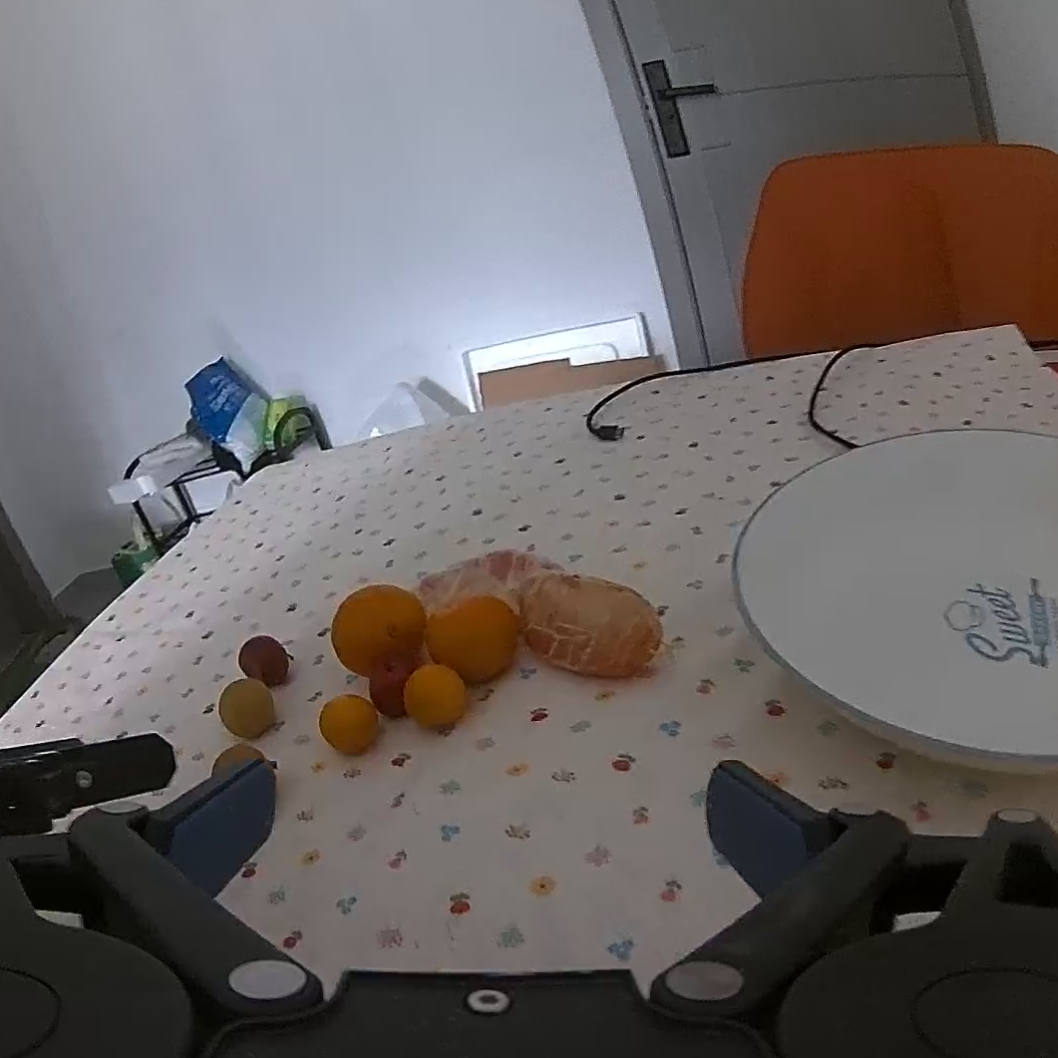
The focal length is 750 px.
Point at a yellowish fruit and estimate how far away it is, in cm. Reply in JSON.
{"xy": [436, 696], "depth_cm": 28.4}
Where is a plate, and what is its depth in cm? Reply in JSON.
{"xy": [990, 597], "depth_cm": 24.3}
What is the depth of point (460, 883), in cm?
22.0
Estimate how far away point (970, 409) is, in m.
0.384
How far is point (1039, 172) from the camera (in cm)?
51.7
